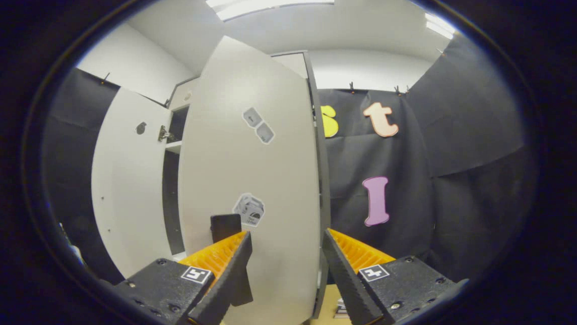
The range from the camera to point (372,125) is 83.8cm.
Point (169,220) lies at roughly 40.4cm from the camera.
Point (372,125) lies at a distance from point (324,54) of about 134.7cm.
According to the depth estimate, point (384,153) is 77.7cm from the camera.
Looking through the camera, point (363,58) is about 134.1cm away.
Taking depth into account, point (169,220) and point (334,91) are 118.8cm apart.
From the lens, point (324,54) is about 146.0cm away.
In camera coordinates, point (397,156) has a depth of 75.6cm.
